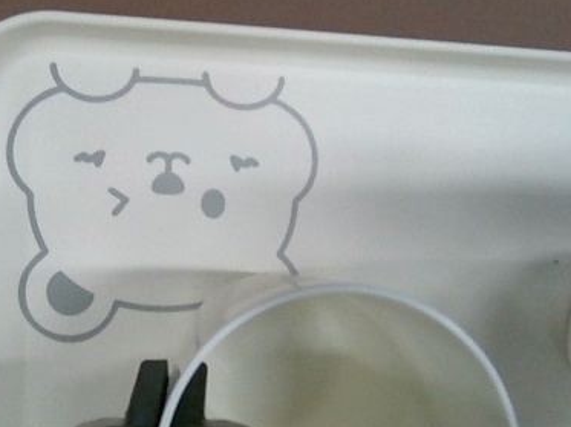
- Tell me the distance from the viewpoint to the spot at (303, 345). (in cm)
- About 20.7 cm.
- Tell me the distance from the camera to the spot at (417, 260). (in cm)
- Its depth is about 22.1 cm.
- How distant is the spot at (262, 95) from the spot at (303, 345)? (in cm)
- roughly 8.6 cm
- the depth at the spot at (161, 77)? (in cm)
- About 19.3 cm.
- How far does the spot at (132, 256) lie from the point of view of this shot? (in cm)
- That's 19.2 cm.
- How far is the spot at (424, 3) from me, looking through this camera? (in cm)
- Roughly 22.3 cm from the viewpoint.
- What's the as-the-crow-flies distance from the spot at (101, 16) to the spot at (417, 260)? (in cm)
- That's roughly 13.7 cm.
